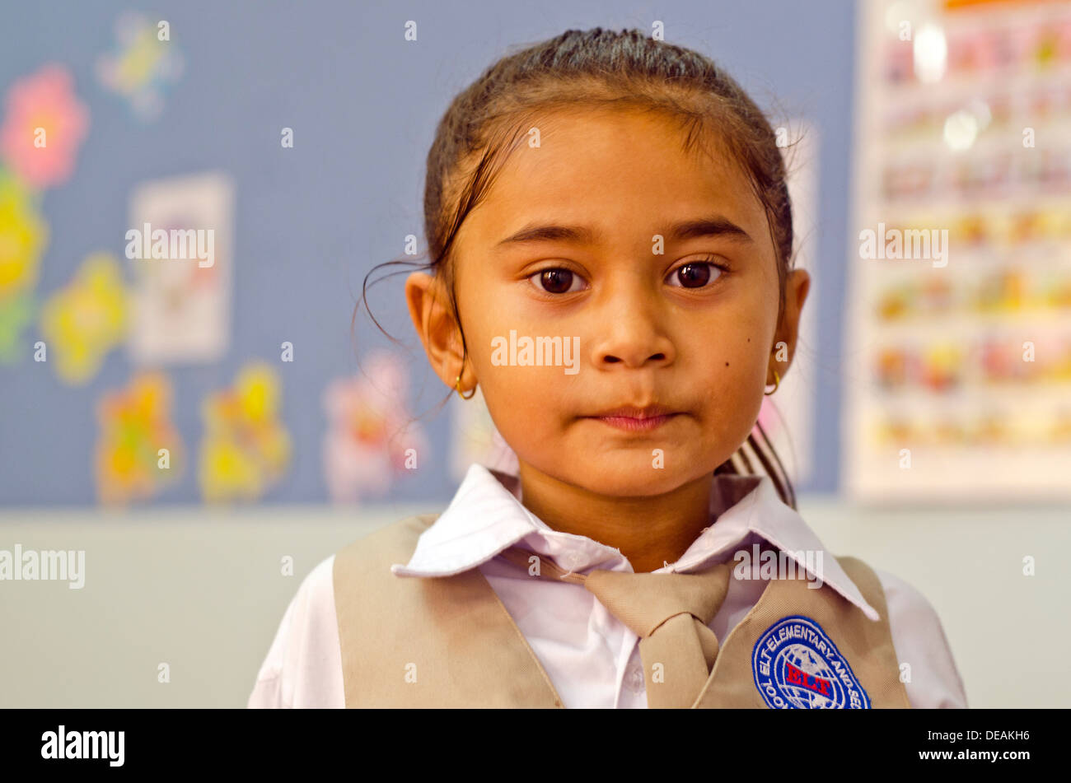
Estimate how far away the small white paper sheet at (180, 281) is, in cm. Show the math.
Edge pixels: (180, 176), (180, 362)
True span ≈ 11.6 cm
Apparent span = 362 − 176 = 186 px
Focal length ≈ 3570 px
Depth = focal length × true span / apparent span = 3570 × 11.6 / 186 = 222.6 cm
